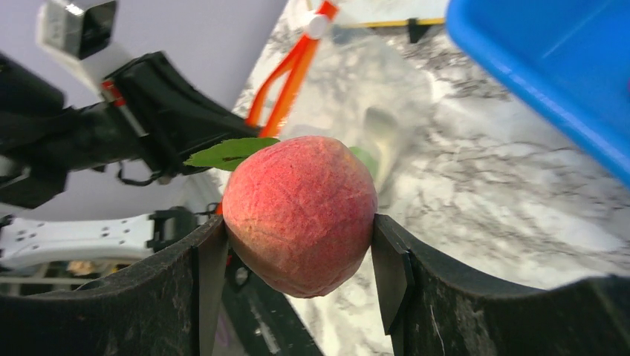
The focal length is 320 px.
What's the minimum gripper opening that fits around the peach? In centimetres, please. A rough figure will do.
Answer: 7
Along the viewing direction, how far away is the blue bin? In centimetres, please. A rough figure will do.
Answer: 31
